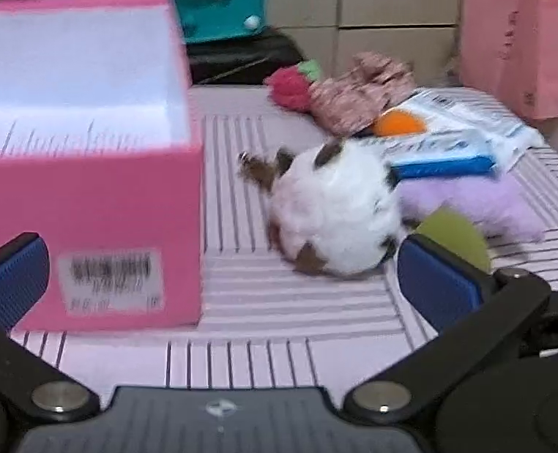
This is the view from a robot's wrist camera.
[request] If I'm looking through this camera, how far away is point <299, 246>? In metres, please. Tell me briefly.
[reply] Relative to the camera, point <299, 246> sits at a depth of 0.318 m.
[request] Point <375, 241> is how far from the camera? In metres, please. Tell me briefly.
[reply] Relative to the camera, point <375, 241> sits at a depth of 0.307 m.
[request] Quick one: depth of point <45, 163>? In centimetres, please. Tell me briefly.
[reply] From the viewpoint of this photo, point <45, 163> is 21.3 cm away.
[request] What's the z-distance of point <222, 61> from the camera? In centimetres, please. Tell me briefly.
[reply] Point <222, 61> has a depth from the camera of 103.0 cm.
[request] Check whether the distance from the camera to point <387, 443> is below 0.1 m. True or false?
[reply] True.
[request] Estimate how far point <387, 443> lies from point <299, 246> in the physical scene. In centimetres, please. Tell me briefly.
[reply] From point <299, 246> to point <387, 443> it is 26.0 cm.
